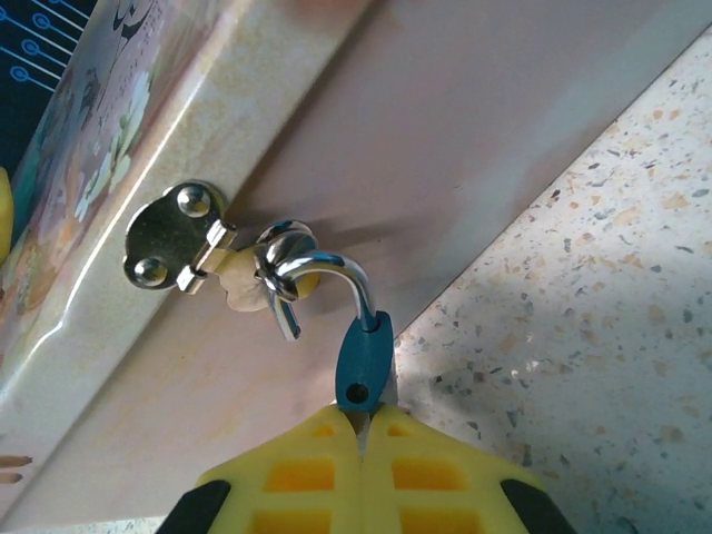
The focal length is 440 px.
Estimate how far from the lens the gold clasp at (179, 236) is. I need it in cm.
About 7.1 cm.
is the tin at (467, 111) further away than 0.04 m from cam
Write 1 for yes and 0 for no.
1
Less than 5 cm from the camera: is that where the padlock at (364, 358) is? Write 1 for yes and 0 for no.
0
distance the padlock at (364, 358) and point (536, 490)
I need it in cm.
About 4.2 cm, straight-line.
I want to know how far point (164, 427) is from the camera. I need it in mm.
111 mm, roughly.
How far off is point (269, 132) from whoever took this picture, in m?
I'd estimate 0.067 m.
